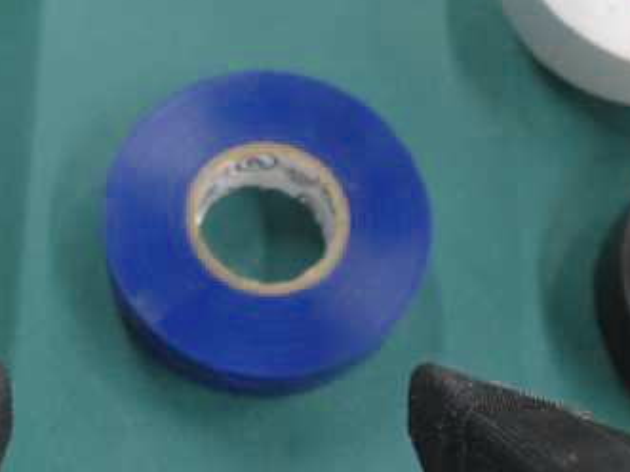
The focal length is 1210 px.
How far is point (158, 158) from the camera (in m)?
0.274
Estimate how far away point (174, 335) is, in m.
0.261
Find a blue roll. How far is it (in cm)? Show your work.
Pixel: (267, 130)
Edge pixels: (107, 233), (431, 233)
Apparent size = 431 - 107 = 324 px
Real size ~ 7.2 cm
Depth = focal length * real size / apparent size = 1210 * 7.2 / 324 = 26.9 cm
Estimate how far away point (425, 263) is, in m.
0.269
